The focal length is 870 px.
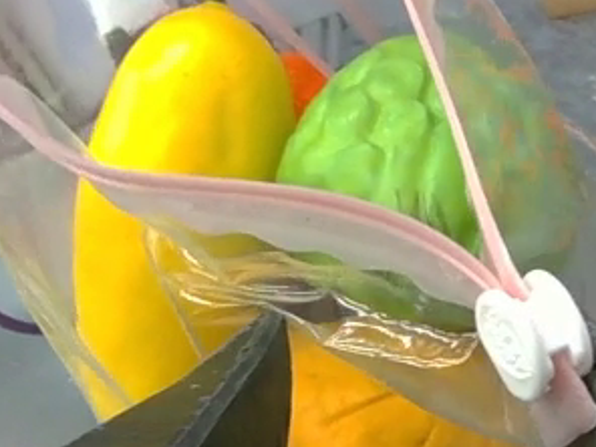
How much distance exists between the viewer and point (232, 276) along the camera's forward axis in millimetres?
156

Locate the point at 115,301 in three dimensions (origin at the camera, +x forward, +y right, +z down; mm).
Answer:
(182, -36, 16)

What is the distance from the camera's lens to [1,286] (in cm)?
69.8

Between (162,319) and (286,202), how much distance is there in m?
0.06

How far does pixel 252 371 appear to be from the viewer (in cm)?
11.7

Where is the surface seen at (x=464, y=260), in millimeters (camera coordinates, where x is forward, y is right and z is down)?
(120, 23, 5)

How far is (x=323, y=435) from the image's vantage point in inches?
7.36

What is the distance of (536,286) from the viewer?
11.8 cm

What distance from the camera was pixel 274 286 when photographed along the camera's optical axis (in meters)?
0.15

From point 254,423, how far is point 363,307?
0.119 ft

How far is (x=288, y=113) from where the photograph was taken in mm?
213

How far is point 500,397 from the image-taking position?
134 millimetres

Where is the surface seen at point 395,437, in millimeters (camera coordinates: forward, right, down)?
(185, 21, 46)

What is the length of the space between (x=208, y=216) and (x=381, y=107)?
59mm

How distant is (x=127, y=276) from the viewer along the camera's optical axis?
18.0cm

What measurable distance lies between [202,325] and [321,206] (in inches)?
2.39
